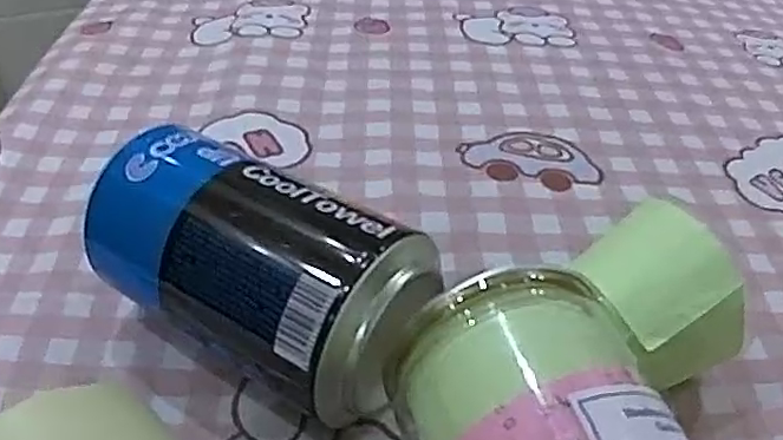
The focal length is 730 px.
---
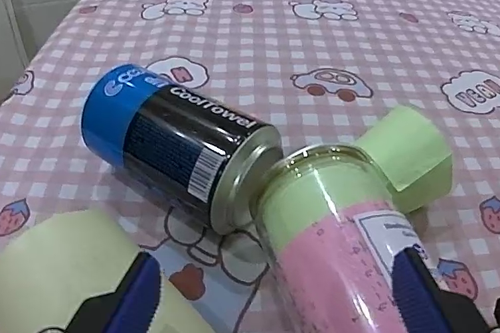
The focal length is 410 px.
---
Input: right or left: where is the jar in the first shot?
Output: Right.
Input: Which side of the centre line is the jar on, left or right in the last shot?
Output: Right.
